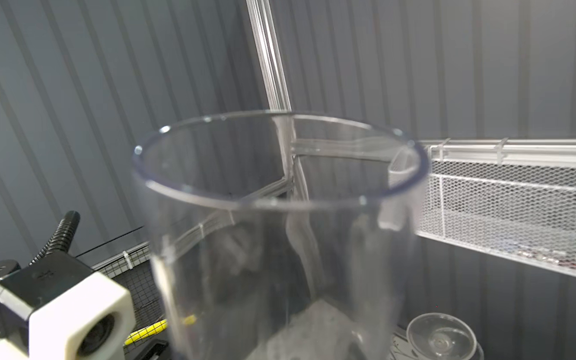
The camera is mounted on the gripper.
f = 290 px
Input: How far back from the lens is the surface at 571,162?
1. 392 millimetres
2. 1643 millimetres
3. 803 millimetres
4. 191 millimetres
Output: 1
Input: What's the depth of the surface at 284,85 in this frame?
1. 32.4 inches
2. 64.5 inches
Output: 1
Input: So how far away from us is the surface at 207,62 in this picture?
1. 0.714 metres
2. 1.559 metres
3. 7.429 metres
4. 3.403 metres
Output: 1
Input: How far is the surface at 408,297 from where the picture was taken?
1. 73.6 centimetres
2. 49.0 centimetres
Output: 1
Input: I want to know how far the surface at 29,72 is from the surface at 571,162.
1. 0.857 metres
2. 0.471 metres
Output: 1
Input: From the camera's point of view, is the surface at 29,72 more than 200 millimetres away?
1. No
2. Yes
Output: 2
